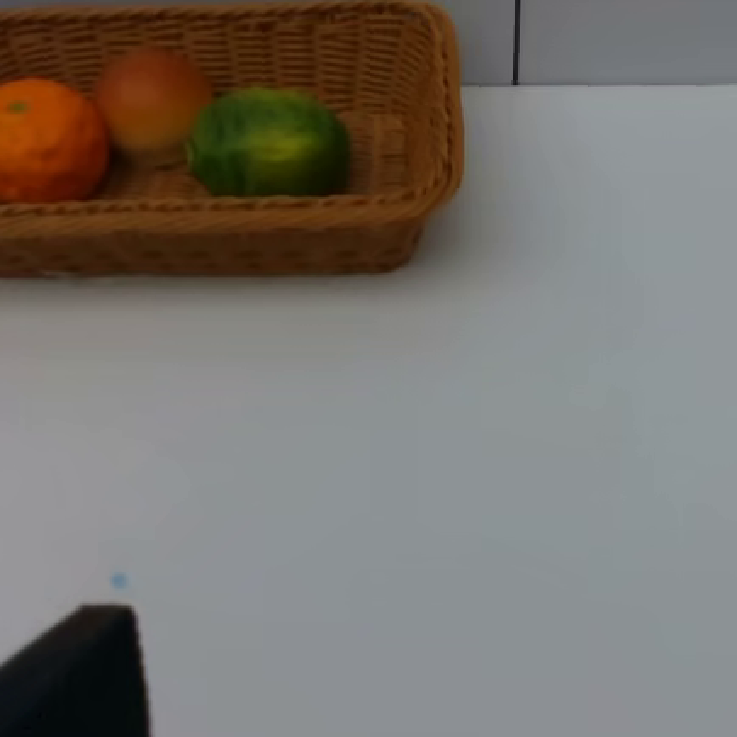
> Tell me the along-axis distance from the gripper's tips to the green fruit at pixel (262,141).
17.1 inches from the fingertips.
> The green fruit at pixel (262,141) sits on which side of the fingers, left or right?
Confirmed: left.
